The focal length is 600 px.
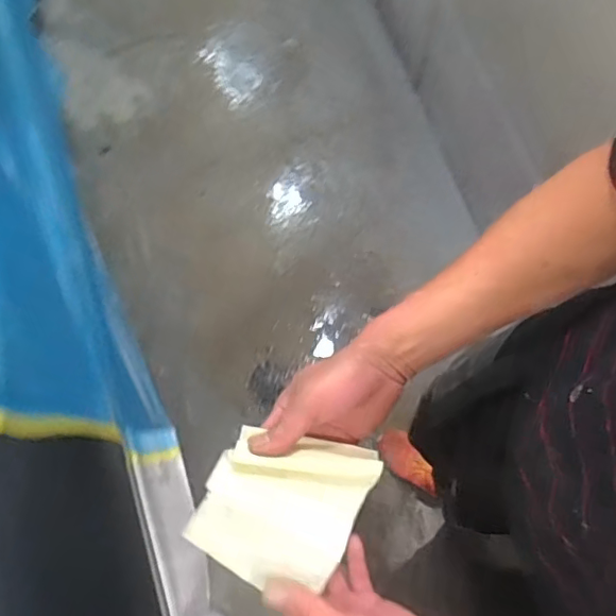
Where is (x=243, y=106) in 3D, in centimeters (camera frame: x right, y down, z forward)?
(-19.3, -60.5, 179.4)

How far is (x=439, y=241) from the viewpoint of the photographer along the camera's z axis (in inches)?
64.50

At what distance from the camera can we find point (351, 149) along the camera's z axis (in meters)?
1.722

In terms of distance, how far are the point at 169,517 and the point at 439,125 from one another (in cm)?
120.6

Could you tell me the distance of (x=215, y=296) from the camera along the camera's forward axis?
64.07 inches

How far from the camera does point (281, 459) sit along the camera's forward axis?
48.3cm

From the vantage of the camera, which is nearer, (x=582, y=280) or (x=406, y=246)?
(x=582, y=280)

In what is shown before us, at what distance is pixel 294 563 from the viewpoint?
0.487 m

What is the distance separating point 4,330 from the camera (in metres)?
0.748

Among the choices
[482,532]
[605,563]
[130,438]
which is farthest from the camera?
[130,438]

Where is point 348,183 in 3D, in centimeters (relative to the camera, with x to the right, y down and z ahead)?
(11.7, -35.7, 170.8)

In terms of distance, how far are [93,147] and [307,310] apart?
761 millimetres

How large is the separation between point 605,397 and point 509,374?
0.699 feet

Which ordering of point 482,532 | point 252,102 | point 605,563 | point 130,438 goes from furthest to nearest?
point 252,102 > point 130,438 > point 482,532 > point 605,563

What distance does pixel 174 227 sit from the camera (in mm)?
1659

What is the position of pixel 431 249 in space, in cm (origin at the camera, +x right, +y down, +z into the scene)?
(34.1, -16.2, 164.3)

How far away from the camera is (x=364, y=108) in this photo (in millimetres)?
1711

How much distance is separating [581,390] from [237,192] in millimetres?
1453

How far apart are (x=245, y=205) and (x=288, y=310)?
1.135ft

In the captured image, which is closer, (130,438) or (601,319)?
(601,319)

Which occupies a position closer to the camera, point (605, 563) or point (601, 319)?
point (605, 563)

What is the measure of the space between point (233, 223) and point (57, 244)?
67.0cm

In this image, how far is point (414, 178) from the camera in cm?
166.9
